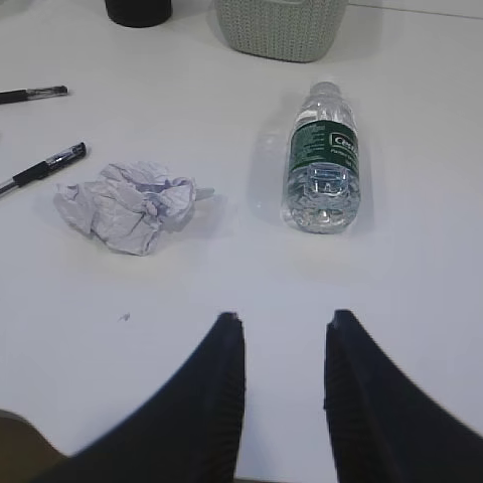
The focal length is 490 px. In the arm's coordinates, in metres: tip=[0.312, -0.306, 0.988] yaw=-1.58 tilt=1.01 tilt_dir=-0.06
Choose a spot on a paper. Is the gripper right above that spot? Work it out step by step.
Paper: at (135, 203)
Going straight down, the gripper lands at: (250, 459)
Error right in the picture: about -0.090 m
Error up in the picture: about 0.169 m
Picture right, in the arm's axes = (cos(yaw), sin(yaw)) = (cos(-1.58), sin(-1.58)) = (-0.009, -1.000)
Picture up, in the arm's axes = (-sin(yaw), cos(yaw)) = (1.000, -0.009)
Move = error right * picture right + error up * picture up = -0.090 * (-0.009, -1.000) + 0.169 * (1.000, -0.009) = (0.170, 0.088) m
Target = tip + move = (0.312, -0.306) + (0.170, 0.088) = (0.482, -0.218) m
Length of the move = sqrt(0.170^2 + 0.088^2) = 0.191 m
Lined up (within 0.02 m)? 0.191 >= 0.02, so no
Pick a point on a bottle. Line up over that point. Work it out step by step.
Bottle: at (322, 186)
Going straight down, the gripper lands at: (250, 459)
Error right in the picture: about 0.051 m
Error up in the picture: about 0.189 m
Picture right, in the arm's axes = (cos(yaw), sin(yaw)) = (cos(-1.58), sin(-1.58)) = (-0.009, -1.000)
Picture up, in the arm's axes = (-sin(yaw), cos(yaw)) = (1.000, -0.009)
Move = error right * picture right + error up * picture up = 0.051 * (-0.009, -1.000) + 0.189 * (1.000, -0.009) = (0.189, -0.053) m
Target = tip + move = (0.312, -0.306) + (0.189, -0.053) = (0.501, -0.359) m
Length of the move = sqrt(0.189^2 + (-0.053)^2) = 0.196 m
Lined up before the move (within 0.02 m)? 0.196 >= 0.02, so no
